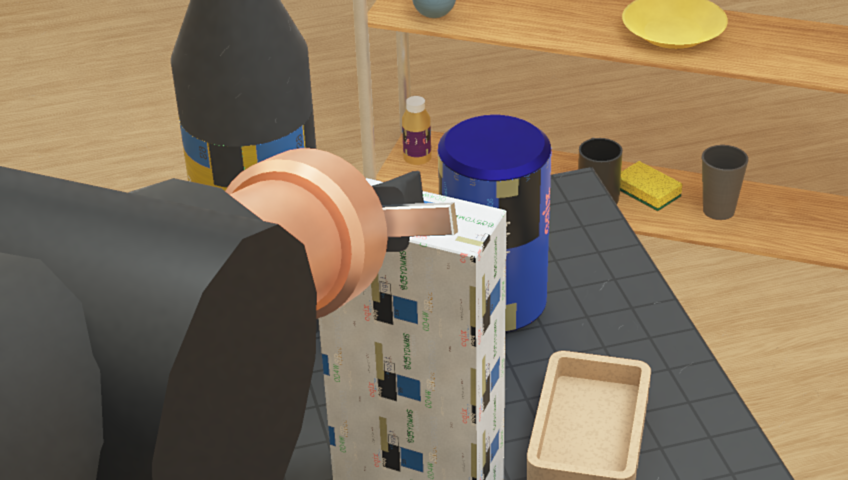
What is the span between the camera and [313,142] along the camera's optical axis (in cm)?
85.1

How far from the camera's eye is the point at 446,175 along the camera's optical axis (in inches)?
33.72

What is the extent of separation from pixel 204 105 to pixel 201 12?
5.0cm

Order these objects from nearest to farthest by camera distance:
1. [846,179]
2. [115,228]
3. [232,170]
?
[115,228] < [232,170] < [846,179]

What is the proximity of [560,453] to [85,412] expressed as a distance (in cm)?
48.6

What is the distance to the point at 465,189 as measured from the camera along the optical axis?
850 millimetres

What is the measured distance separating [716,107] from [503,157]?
179.5cm

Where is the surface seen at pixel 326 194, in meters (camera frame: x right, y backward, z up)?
(-0.036, -0.555, 0.017)

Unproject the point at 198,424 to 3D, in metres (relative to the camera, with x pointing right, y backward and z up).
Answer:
(-0.061, -0.401, -0.050)

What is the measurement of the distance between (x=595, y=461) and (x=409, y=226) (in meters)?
0.293

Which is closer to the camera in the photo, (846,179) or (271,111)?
(271,111)

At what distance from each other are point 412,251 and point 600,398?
0.228 metres

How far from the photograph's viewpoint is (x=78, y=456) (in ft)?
1.218

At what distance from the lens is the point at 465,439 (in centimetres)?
74.0

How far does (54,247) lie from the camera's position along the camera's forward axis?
0.404 meters

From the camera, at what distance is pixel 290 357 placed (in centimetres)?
45.6

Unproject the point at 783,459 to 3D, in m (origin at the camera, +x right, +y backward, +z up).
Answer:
(0.461, -1.909, -0.281)

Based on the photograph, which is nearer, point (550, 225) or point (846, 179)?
point (550, 225)

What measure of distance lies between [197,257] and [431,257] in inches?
11.27

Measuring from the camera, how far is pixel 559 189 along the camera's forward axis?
1.033 m

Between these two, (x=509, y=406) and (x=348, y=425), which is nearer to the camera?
(x=348, y=425)

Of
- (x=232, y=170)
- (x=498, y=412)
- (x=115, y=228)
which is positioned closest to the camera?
(x=115, y=228)

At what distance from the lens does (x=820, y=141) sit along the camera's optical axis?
97.78 inches
